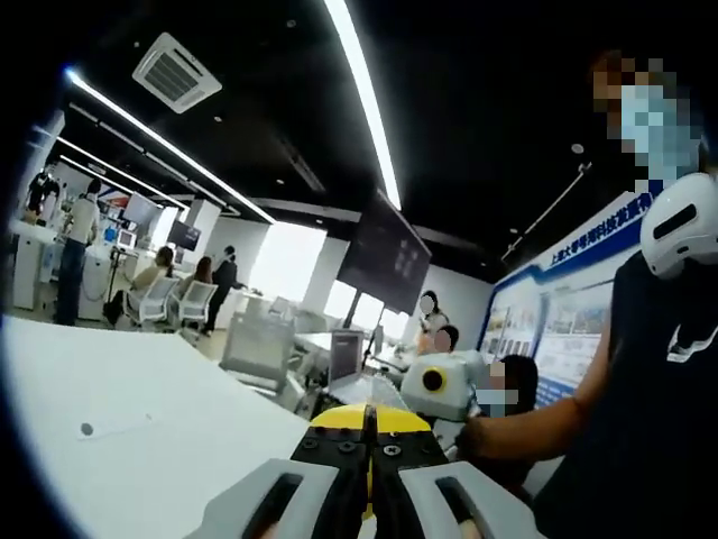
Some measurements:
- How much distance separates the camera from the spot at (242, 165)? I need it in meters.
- 3.266m
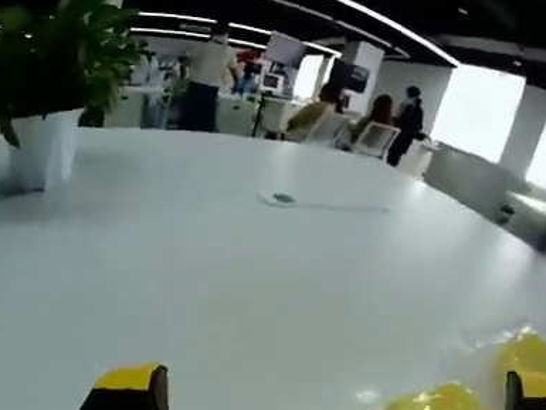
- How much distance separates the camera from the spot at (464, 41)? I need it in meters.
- 3.619m
